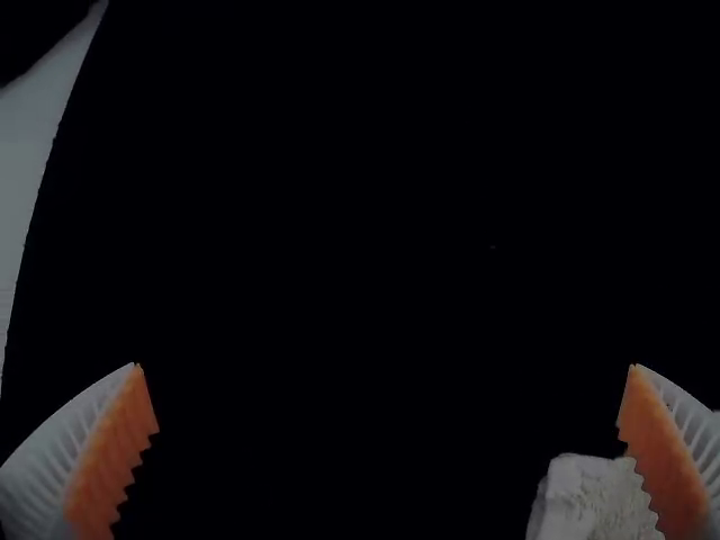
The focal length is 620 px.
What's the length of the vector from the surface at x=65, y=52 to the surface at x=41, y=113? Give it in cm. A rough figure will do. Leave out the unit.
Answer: 12
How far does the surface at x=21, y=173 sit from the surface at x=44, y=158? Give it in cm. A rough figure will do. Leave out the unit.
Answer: 3
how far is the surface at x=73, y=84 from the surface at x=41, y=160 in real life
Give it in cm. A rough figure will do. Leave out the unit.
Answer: 9
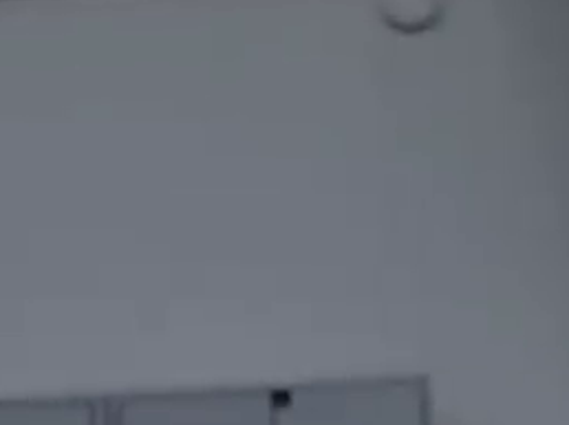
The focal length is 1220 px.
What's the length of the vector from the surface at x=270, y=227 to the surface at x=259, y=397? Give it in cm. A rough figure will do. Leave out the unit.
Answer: 81
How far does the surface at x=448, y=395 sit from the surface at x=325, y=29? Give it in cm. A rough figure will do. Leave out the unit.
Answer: 141
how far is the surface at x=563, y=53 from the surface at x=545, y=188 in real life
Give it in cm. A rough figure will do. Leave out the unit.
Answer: 56
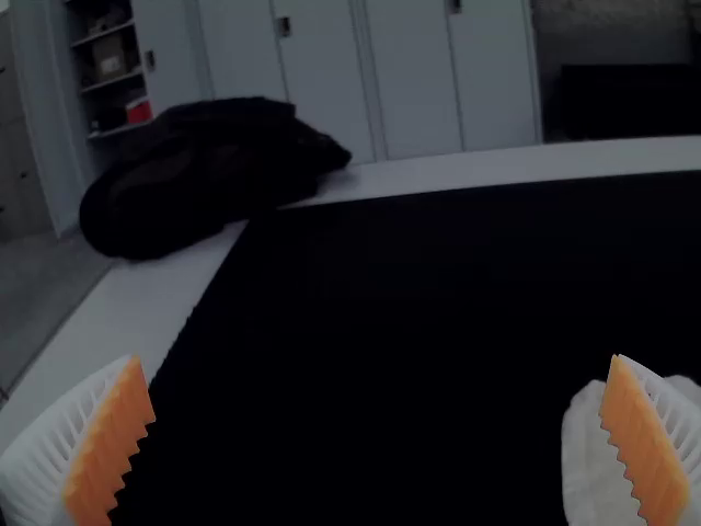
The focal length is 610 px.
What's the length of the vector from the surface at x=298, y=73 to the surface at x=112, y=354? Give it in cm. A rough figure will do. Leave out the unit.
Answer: 297
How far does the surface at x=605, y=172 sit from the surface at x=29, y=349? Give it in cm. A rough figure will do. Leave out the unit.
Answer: 248
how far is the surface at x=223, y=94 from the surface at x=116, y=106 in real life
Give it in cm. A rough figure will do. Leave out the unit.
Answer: 94
